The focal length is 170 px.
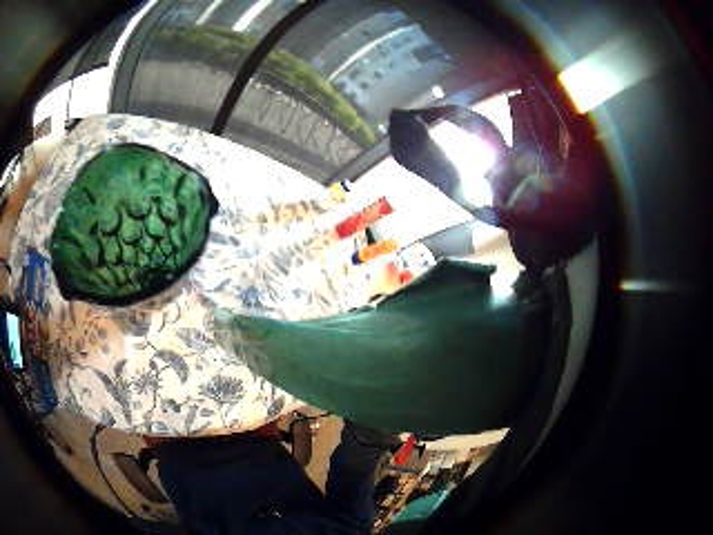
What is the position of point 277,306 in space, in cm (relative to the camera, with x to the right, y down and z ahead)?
(-6.6, 8.1, 40.8)

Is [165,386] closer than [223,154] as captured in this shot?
Yes

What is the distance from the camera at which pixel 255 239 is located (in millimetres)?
417

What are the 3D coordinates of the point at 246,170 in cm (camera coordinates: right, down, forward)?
(-17.6, -30.7, 45.8)

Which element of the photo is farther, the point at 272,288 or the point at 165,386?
the point at 272,288

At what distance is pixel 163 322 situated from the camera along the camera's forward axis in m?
0.243

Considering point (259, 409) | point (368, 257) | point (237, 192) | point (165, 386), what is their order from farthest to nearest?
point (368, 257), point (237, 192), point (259, 409), point (165, 386)

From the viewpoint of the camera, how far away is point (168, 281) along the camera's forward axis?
0.696ft

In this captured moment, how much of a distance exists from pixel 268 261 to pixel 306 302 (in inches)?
5.82

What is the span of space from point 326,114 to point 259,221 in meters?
0.835

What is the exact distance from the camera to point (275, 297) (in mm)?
410

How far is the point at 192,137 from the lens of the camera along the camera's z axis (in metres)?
0.351

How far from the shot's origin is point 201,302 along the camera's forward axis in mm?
300

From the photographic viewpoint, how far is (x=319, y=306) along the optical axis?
495 millimetres

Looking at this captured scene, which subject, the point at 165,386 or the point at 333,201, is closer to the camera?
the point at 165,386

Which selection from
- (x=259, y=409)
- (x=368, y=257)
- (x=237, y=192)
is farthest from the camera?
(x=368, y=257)

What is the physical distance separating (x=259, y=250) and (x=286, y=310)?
0.162 metres

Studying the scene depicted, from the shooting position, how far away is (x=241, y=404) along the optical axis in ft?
0.937

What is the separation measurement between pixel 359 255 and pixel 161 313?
61.8 cm

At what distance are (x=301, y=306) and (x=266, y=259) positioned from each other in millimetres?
153

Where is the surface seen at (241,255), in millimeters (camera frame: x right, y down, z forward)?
(-144, -40, 382)

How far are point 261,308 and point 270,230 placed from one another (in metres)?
0.209

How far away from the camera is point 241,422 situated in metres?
0.269
